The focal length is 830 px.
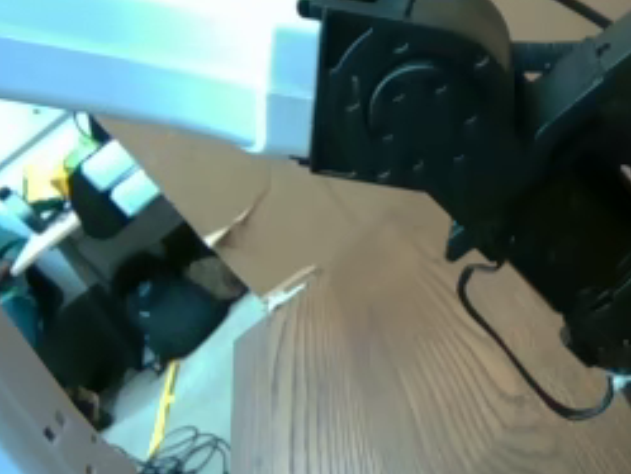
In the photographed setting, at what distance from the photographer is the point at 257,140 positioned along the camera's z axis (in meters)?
0.28

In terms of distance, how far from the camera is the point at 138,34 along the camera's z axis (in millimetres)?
273

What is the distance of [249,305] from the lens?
361.5cm

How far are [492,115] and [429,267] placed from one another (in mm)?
555

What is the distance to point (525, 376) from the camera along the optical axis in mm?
542

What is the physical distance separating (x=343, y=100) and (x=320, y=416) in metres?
0.50

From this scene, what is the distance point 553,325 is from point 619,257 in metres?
0.32

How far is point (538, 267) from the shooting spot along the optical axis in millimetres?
285

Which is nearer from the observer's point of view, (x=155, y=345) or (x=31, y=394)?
(x=31, y=394)

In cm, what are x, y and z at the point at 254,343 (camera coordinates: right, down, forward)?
(-6.2, 11.9, 94.8)

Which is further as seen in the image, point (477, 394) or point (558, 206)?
point (477, 394)

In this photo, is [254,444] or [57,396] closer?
[57,396]

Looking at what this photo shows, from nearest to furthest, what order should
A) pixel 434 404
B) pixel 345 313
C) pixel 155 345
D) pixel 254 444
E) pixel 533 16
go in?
pixel 434 404 → pixel 254 444 → pixel 345 313 → pixel 533 16 → pixel 155 345

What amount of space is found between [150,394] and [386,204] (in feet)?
9.29

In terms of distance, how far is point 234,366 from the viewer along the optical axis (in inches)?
37.03

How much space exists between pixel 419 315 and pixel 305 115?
491 millimetres

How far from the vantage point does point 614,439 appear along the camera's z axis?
1.496ft

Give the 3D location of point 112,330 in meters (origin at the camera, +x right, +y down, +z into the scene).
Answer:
(-0.827, 0.399, 3.718)

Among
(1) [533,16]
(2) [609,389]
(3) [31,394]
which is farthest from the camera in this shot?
(1) [533,16]

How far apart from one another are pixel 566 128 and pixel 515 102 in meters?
0.02

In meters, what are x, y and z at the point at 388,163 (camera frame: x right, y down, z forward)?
(0.024, -0.024, 0.267)

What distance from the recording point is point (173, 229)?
3680 millimetres

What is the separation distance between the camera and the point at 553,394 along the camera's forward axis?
1.723ft
